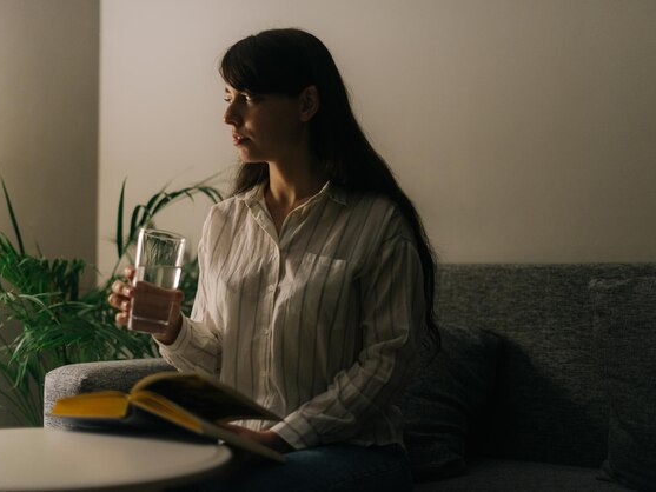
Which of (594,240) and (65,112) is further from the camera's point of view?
(65,112)

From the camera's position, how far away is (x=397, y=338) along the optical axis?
5.10 feet

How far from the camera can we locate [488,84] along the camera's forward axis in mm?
2350

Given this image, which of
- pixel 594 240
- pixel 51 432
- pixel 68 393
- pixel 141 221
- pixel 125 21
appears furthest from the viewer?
pixel 125 21

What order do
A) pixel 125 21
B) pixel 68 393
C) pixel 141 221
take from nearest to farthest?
pixel 68 393, pixel 141 221, pixel 125 21

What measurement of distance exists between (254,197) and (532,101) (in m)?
0.83

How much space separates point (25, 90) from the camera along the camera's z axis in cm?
296

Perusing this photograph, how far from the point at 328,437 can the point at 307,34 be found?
68 cm

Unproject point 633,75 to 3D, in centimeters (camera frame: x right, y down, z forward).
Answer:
(67, -37, 215)

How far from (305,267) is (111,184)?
1.71 m

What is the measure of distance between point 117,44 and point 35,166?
517 mm

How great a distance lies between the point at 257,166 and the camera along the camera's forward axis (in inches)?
72.5

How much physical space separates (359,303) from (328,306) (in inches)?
2.5

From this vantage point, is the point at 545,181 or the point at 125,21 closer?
the point at 545,181

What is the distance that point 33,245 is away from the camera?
298 centimetres

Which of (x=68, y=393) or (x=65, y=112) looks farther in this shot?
(x=65, y=112)

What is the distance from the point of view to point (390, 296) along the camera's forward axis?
5.21ft

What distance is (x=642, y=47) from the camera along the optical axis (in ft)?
7.02

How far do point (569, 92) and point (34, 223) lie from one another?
164 cm

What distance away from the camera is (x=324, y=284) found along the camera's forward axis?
1.61 metres

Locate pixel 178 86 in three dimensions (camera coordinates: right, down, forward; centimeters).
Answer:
(-46, -49, 303)

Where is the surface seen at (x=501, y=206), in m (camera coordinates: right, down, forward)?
(0.41, -0.09, 2.32)

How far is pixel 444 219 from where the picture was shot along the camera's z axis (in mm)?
2403
